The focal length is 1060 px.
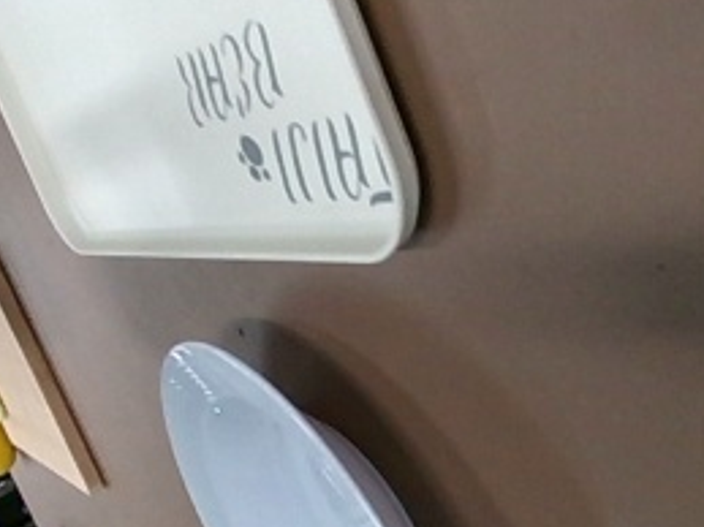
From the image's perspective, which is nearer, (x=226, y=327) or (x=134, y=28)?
(x=134, y=28)

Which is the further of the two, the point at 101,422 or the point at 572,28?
the point at 101,422

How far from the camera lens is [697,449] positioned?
0.28 metres

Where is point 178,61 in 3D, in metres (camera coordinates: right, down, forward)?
(-0.070, -0.081, 0.414)

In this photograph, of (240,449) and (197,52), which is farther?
(240,449)

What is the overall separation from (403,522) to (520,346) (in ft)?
0.44

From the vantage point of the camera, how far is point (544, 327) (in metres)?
0.31

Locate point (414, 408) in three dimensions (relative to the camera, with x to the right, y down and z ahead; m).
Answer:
(0.022, 0.053, 0.390)

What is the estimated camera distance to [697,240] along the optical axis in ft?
0.81

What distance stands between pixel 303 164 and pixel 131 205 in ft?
0.60

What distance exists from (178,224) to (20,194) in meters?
0.29

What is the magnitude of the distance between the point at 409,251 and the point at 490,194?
5.4 centimetres

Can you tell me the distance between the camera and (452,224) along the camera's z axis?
31.9 cm

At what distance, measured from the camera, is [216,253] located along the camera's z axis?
1.457 ft

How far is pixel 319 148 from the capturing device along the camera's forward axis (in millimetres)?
356

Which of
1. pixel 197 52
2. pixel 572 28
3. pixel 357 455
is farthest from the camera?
pixel 357 455

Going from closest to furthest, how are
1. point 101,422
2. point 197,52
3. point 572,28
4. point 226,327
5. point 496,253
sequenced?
point 572,28, point 496,253, point 197,52, point 226,327, point 101,422

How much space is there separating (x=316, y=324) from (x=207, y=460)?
0.14m

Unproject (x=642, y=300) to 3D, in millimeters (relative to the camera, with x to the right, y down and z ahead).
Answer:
(71, 9, 269)

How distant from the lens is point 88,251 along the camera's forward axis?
59.4 centimetres

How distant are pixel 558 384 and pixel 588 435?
0.02 metres

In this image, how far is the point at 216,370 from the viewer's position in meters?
0.46

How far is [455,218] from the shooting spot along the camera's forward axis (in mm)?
317
